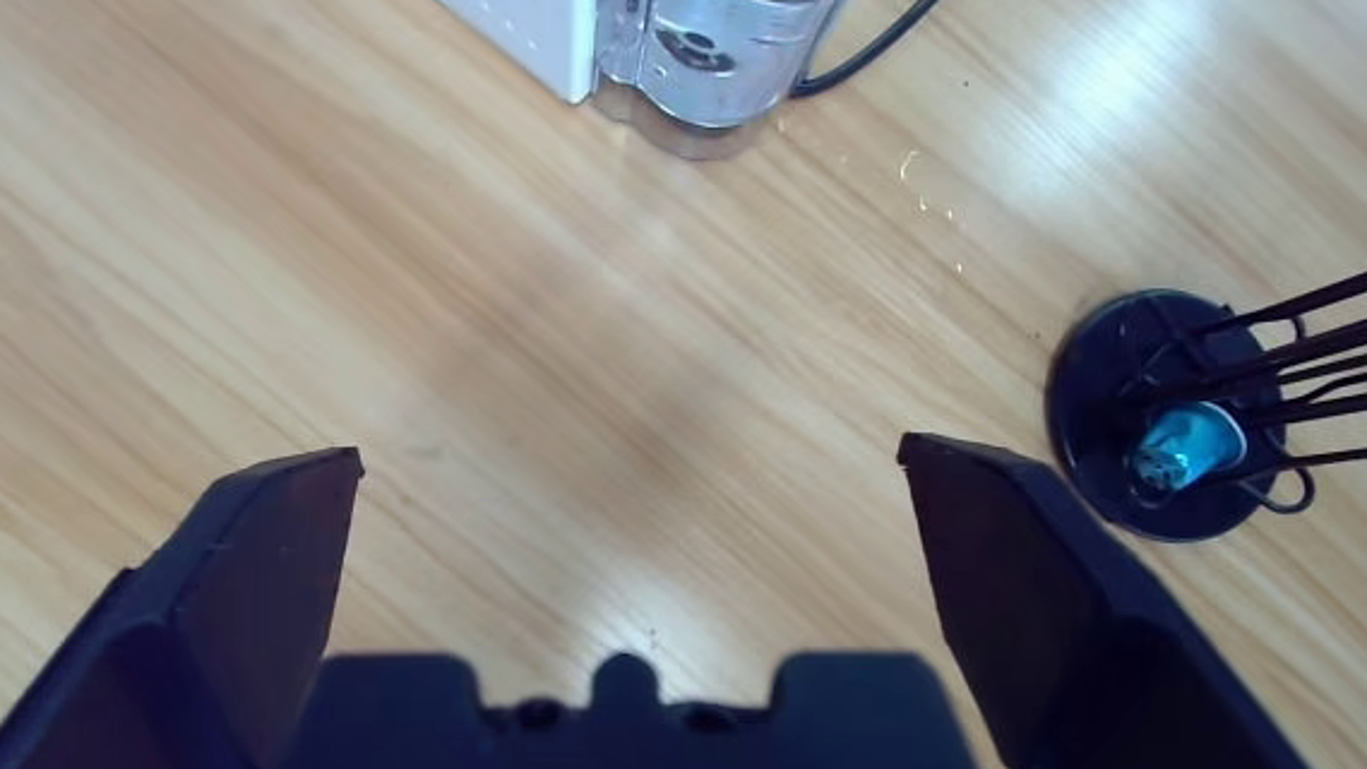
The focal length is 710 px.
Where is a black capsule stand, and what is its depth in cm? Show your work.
Pixel: (1149, 352)
Opposite edges: (1204, 298), (1226, 530)
Size in pixels = √((1226 - 1204)² + (530 - 298)²) = 233 px
True size ≈ 10.2 cm
Depth = focal length · true size / size in pixels = 710 · 10.2 / 233 = 31.1 cm
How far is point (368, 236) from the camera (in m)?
0.291
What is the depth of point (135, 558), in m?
0.272
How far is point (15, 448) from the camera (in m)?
0.272
